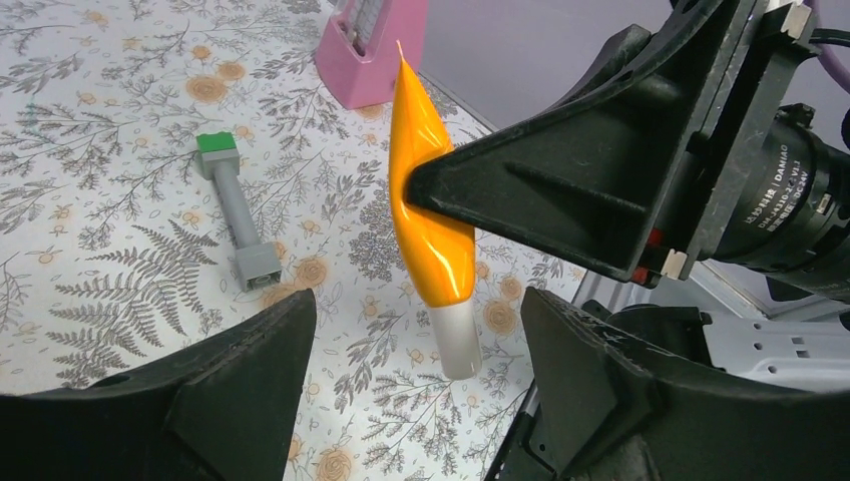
Suppose the gripper picks items starting from the bottom of the frame and working up. Which of the white cap seen at x=452, y=318 or the orange tube does it pick first? Format: JSON

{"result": "the white cap"}

In a y-up frame laid over the photo, is the y component of the offset vector from the white cap seen at x=452, y=318 toward the orange tube negative or positive? Format: JSON

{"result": "positive"}

